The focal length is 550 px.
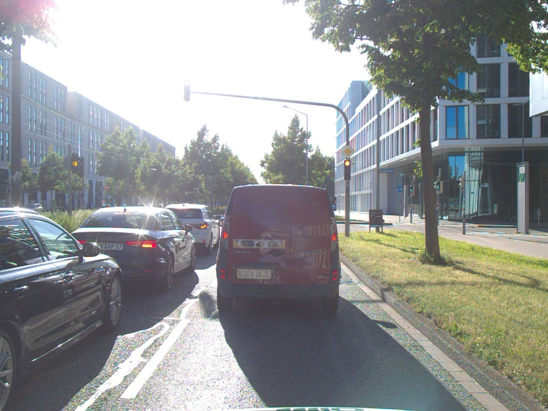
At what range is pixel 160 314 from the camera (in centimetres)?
769

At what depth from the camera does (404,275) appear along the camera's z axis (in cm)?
1075

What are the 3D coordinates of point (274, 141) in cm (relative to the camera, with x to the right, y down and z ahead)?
(1, -764, 6963)

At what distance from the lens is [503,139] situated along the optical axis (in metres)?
47.8

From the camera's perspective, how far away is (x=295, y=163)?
66.6 m

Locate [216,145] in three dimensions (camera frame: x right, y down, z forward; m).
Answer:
(-7.11, -7.14, 69.01)

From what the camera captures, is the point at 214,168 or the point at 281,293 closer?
the point at 281,293

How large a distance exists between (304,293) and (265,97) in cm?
1719

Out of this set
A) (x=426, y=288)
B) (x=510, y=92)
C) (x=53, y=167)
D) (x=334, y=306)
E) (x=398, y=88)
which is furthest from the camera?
(x=53, y=167)

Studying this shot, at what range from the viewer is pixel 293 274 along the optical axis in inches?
293

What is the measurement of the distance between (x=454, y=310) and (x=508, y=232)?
27139 millimetres

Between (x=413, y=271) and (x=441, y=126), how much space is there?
40412 mm

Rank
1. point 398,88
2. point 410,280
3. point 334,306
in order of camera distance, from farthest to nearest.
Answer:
point 398,88 → point 410,280 → point 334,306

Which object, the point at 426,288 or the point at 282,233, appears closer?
the point at 282,233

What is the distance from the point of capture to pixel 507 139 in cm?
4776

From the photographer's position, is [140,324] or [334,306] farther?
[334,306]

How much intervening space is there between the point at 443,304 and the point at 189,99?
17.5 metres

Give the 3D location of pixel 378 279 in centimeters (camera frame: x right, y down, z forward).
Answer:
(203, 137, 1067)

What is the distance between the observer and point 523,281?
10.4 m

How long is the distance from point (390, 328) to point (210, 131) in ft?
212

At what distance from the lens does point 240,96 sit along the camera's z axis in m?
23.5

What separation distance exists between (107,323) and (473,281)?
6.80m

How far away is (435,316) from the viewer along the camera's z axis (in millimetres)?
7096
